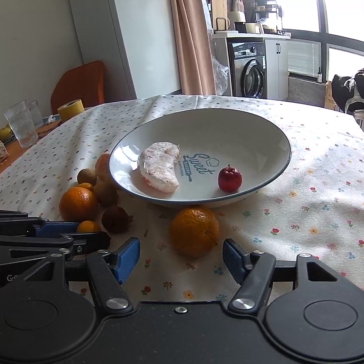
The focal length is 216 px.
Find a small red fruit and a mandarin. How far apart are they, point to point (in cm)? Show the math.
Small red fruit: at (229, 179), depth ≈ 20.2 cm
Mandarin: at (194, 232), depth ≈ 15.1 cm
Difference in the image plane ≈ 5.5 cm
Depth difference = 20.2 - 15.1 = 5.1 cm
Distance = √(difference in the image plane² + depth difference²) = √(5.5² + 5.1²) = 7.5 cm
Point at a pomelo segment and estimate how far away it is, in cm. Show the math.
Position in the image: (158, 170)
Edge pixels: (138, 167), (174, 168)
Size in pixels = √((174 - 138)² + (168 - 167)²) = 36 px
Actual size ≈ 4.1 cm
Distance from the camera = focal length · actual size / size in pixels = 216 · 4.1 / 36 = 24.6 cm
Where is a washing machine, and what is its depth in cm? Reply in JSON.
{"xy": [253, 75], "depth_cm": 162.8}
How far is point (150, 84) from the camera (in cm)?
104.2
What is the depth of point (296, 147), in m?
0.27
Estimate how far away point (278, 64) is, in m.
1.89
